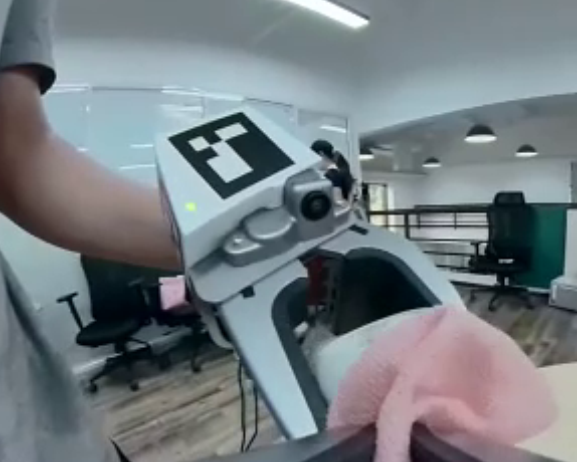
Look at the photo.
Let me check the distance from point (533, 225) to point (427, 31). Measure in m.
Measured point to point, point (533, 225) and point (427, 31) are 2.75 m apart.

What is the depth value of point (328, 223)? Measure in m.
Point (328, 223) sits 0.18 m from the camera.

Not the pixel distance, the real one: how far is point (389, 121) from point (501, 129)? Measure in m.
Measured point to point, point (389, 121) and point (501, 129) are 1.96 m apart.

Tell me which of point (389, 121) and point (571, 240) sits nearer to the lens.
The nearer to the camera, of point (389, 121) and point (571, 240), is point (571, 240).

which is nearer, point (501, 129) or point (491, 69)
Of point (491, 69) and point (501, 129), the one nearer the lens is point (491, 69).

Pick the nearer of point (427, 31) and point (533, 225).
For point (427, 31) versus point (533, 225), closer to the camera is point (533, 225).

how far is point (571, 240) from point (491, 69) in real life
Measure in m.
The distance from point (491, 69) to point (571, 240) is 2.09 m.

